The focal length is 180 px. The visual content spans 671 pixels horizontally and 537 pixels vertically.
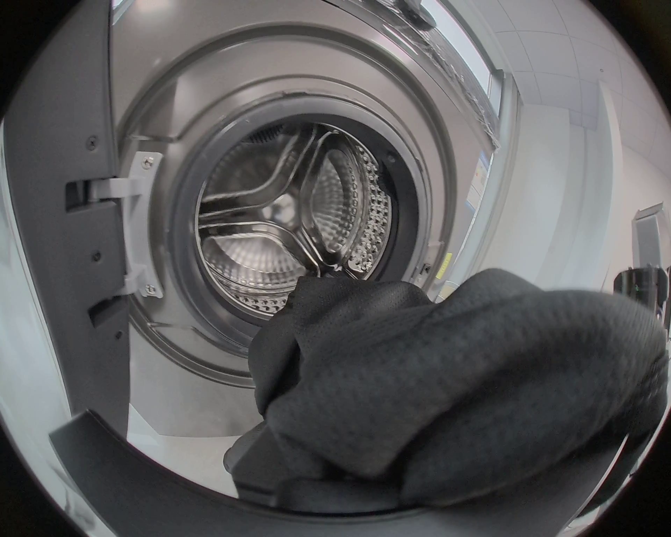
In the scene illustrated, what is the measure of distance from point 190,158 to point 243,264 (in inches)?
14.70

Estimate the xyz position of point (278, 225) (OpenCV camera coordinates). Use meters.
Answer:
(-0.144, -0.108, 0.437)

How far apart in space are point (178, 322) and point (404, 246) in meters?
0.32

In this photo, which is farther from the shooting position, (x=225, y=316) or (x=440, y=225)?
(x=440, y=225)

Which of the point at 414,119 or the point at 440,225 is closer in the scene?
the point at 414,119

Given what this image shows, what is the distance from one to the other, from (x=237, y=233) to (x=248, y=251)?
5.4 centimetres

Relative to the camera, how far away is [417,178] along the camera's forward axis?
0.662 ft

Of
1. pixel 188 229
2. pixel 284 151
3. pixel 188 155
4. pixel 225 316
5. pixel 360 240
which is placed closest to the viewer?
pixel 188 155

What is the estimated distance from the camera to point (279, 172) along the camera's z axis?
1.245ft

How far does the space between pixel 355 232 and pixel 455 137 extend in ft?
1.28

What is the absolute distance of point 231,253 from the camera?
0.42m

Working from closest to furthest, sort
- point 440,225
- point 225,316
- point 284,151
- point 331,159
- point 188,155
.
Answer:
point 188,155
point 225,316
point 440,225
point 284,151
point 331,159

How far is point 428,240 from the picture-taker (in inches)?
10.86

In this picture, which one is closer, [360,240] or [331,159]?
[331,159]

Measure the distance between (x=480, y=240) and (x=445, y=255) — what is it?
182.8 cm

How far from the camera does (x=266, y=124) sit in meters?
0.12

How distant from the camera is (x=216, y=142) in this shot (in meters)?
0.10

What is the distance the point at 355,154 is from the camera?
45.0 centimetres

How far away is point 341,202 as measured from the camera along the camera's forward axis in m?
0.51

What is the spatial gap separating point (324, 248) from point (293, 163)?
0.823 ft

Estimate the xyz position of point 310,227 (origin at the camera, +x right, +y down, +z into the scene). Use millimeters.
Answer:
(-68, -108, 475)

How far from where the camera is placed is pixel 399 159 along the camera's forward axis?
0.19 meters

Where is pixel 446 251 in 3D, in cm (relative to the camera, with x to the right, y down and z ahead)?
(20.4, -3.0, 30.1)
